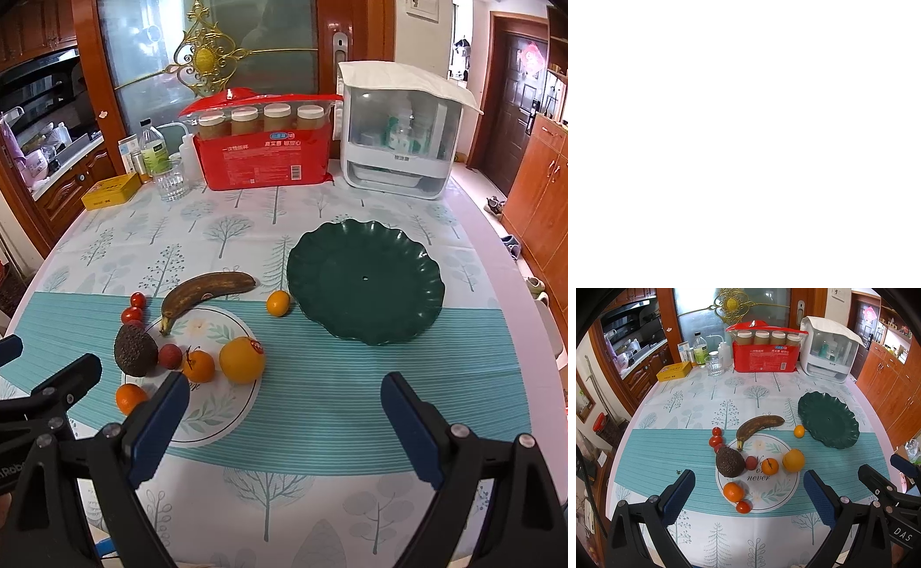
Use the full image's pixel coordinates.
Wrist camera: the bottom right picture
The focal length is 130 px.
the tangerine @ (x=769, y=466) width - 3.8 centimetres
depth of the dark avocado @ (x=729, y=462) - 25.9 centimetres
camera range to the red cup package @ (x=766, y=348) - 44.2 centimetres
